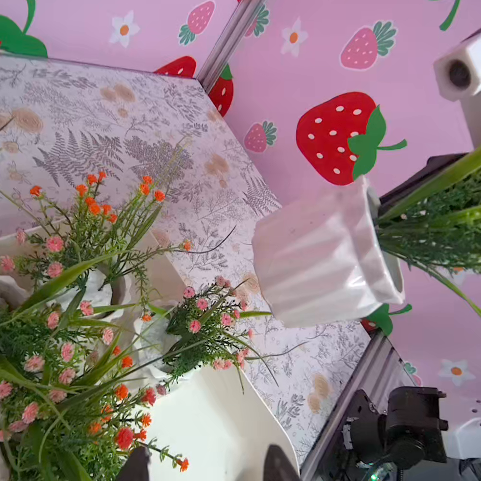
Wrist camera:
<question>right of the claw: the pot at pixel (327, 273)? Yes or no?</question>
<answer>Yes.</answer>
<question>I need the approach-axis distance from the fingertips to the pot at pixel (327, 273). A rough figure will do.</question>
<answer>5 in.</answer>
